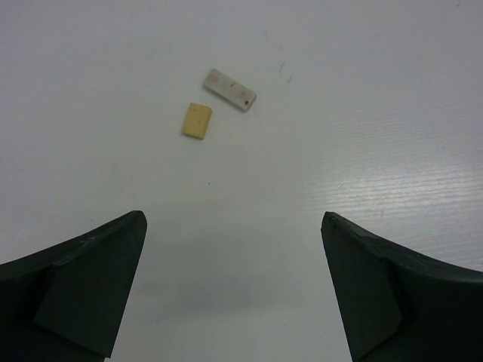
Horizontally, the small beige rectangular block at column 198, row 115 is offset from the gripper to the left.
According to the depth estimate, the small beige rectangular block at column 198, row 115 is twelve inches from the camera.
